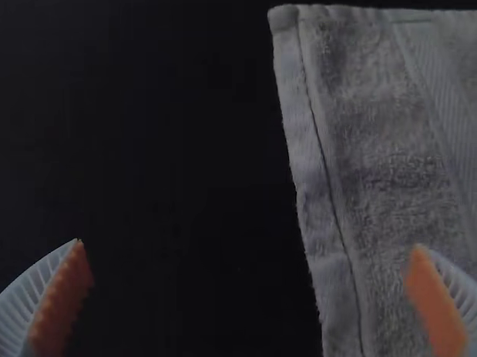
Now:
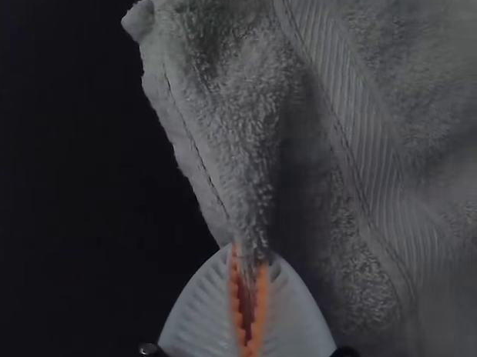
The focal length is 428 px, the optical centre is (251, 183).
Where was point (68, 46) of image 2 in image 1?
[214, 75]
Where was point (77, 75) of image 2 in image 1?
[225, 105]
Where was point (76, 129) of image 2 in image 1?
[225, 155]
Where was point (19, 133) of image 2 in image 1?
[164, 151]
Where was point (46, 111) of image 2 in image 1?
[193, 135]
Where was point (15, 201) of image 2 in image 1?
[158, 214]
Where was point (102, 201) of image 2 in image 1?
[249, 223]
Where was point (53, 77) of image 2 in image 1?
[199, 103]
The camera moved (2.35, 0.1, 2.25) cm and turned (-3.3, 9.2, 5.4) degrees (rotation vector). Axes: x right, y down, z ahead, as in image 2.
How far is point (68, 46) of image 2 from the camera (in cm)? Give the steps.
Match in image 1: (214, 75)
Lens distortion: too large to triangulate
Estimated depth ≈ 14.3 cm
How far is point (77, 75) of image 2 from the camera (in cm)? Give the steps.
Match in image 1: (225, 105)
Lens distortion: too large to triangulate
Estimated depth ≈ 14.0 cm
